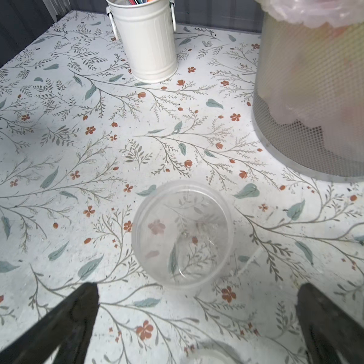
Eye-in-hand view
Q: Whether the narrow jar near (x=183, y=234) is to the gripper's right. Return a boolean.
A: False
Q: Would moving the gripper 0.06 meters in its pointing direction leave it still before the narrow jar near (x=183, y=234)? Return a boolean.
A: True
